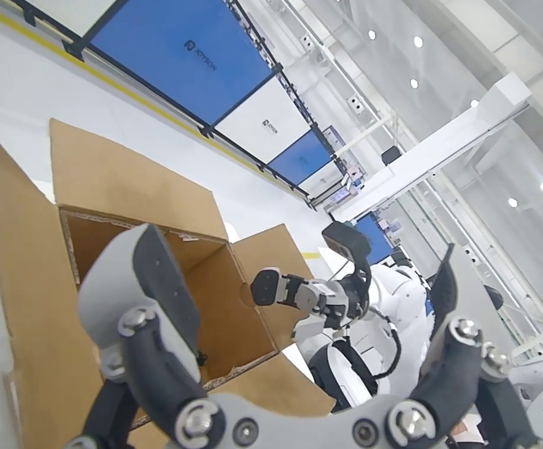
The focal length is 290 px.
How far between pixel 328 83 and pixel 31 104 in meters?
6.073

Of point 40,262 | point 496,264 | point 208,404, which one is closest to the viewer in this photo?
point 208,404

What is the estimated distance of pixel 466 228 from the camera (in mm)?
6200

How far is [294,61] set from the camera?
6236mm

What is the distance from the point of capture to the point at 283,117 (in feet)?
12.112

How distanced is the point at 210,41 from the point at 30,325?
110.74 inches

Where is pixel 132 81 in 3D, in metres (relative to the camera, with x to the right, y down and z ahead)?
(-1.229, -1.265, 2.643)

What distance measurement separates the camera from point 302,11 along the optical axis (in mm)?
6437

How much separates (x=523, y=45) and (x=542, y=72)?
51.1 centimetres

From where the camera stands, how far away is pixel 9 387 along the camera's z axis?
300 millimetres

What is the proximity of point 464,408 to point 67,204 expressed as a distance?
0.378m

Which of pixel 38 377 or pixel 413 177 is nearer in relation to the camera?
pixel 38 377

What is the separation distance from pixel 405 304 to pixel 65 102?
214.9 centimetres

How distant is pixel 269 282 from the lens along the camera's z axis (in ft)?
1.386

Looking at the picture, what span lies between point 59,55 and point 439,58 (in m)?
5.615

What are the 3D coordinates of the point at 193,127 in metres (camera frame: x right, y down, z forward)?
(-0.854, -1.071, 3.270)

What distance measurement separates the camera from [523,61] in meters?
3.641

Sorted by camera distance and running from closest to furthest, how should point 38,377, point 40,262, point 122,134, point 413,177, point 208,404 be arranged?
point 208,404 → point 38,377 → point 40,262 → point 122,134 → point 413,177

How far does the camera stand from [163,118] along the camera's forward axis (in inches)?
109.29

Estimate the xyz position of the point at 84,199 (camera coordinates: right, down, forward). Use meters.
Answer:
(-0.212, -0.028, 0.342)

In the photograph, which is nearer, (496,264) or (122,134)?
(122,134)

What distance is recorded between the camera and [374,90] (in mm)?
6475

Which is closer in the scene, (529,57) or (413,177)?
(529,57)
